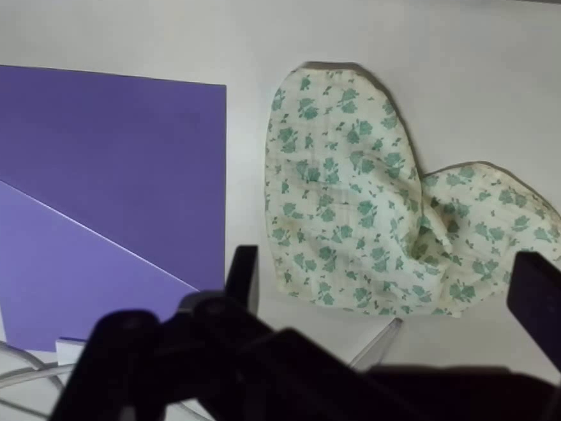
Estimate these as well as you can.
**Question:** distance from camera to the cloth @ (x=344, y=191), in metres? Just the number.
**Answer:** 0.455

**Question:** What's the depth of the purple sheet @ (x=99, y=147) in this frame, in metres? Just the number.
**Answer:** 0.471

**Question:** Next, the distance between the cloth @ (x=344, y=191) and the purple sheet @ (x=99, y=147). In metres, please. Just the number.
**Answer:** 0.246

**Question:** In this picture, how far from the camera is the surface at (x=395, y=381), in metres? Just the number.
**Answer:** 0.090

**Question:** Where along the depth axis is the surface at (x=533, y=276), counting from the camera, in metres? Just the number.
**Answer:** 0.143

